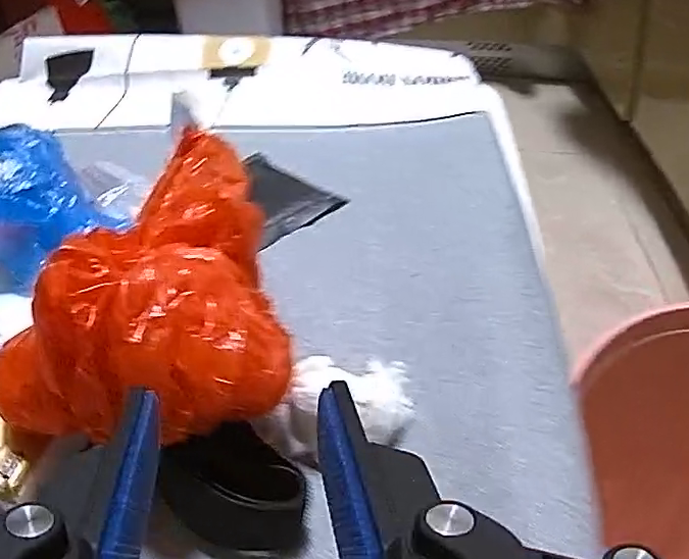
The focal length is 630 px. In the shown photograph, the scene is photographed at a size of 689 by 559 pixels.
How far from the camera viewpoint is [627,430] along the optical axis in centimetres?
36.5

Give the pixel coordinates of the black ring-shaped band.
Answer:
[241, 488]

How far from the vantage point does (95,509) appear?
0.260 feet

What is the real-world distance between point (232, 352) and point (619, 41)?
102.4 centimetres

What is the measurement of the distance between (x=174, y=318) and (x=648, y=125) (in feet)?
2.950

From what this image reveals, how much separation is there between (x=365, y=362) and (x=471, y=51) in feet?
3.933

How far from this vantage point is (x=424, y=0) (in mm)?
1183

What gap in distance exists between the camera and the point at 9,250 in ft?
0.784

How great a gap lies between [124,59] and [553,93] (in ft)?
3.370

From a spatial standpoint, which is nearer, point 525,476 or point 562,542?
point 562,542

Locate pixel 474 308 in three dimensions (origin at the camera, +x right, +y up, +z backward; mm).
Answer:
(58, -13, -277)

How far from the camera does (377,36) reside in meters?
1.232

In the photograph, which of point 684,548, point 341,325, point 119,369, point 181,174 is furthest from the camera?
point 684,548

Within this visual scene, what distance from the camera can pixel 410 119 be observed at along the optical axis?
1.429ft

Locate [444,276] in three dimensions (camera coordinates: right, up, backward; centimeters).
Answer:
(4.8, 0.1, -29.6)

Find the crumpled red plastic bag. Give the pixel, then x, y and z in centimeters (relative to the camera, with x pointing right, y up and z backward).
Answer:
(154, 329), at (-5.1, -1.4, -16.3)

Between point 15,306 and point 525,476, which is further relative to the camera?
point 15,306

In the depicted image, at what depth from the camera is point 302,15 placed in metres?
1.207

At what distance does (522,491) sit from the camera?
0.201m
